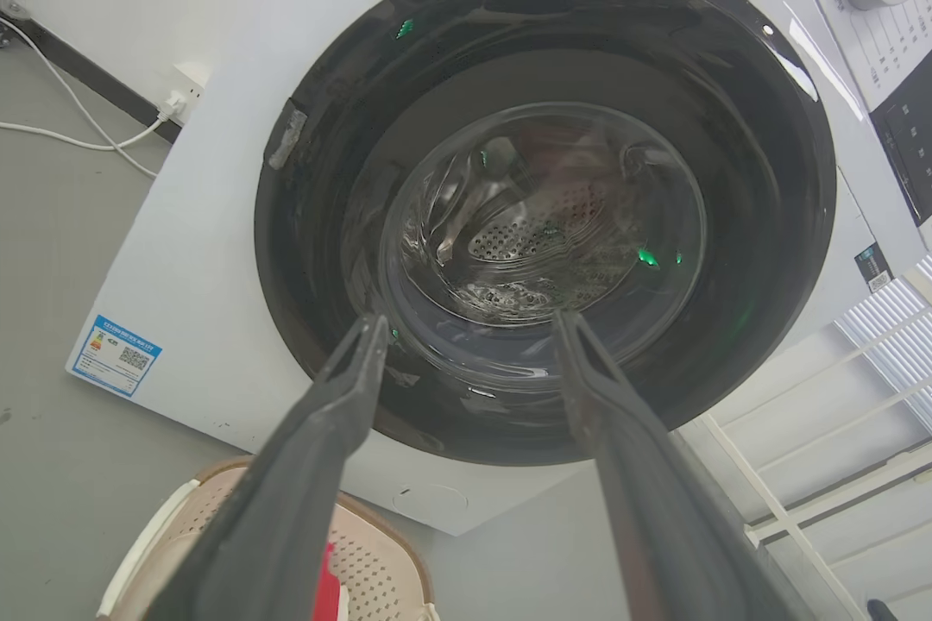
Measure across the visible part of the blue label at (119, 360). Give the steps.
Actual span ~ 7.3 cm
Opposite edges: (83, 342), (145, 374)
Span in the image = sqrt((145 - 83)**2 + (374 - 342)**2) = 70 px
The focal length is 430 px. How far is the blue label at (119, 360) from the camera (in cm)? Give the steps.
Distance = focal length * actual span / span in the image = 430 * 7.3 / 70 = 44.8 cm
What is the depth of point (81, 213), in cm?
66.1
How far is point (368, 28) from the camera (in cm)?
27.6
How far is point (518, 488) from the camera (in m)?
0.653
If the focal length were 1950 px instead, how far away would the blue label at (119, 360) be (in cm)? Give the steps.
Distance = focal length * actual span / span in the image = 1950 * 7.3 / 70 = 203.4 cm
